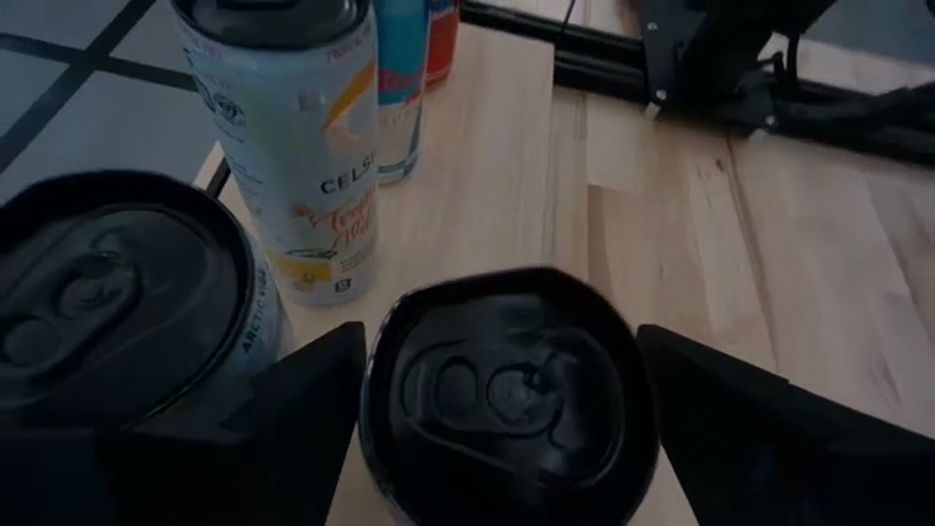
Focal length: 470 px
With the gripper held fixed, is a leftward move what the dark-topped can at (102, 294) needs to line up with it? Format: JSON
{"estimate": false}
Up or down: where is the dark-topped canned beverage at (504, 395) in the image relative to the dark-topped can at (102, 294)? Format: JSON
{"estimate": "down"}
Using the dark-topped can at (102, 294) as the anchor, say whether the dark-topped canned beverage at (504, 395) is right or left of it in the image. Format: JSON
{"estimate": "right"}
